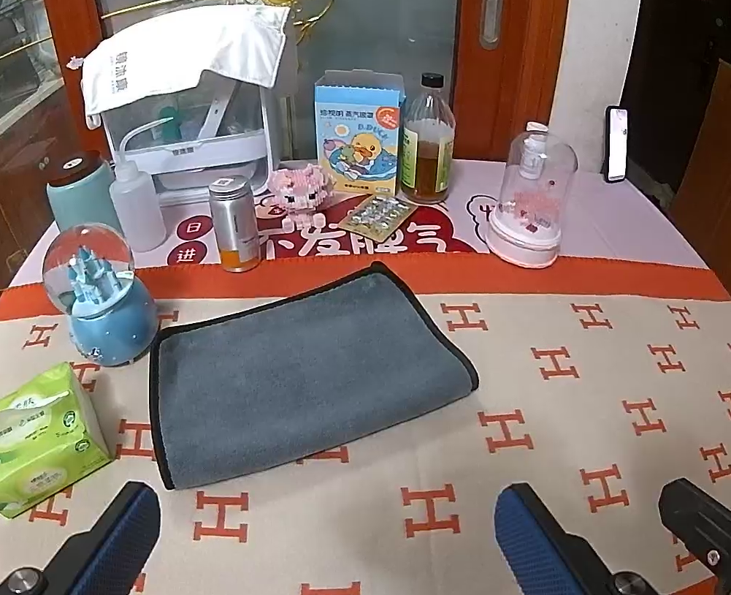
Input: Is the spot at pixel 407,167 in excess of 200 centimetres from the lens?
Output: No
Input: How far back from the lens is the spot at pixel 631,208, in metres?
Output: Looks like 0.737 metres.
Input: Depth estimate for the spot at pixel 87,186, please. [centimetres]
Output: It's roughly 51.1 centimetres from the lens.
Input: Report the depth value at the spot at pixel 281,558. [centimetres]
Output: Approximately 29.7 centimetres.
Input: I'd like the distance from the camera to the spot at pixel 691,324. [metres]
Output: About 0.518 metres from the camera.
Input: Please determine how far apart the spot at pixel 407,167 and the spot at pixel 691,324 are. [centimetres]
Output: Roughly 47.2 centimetres.
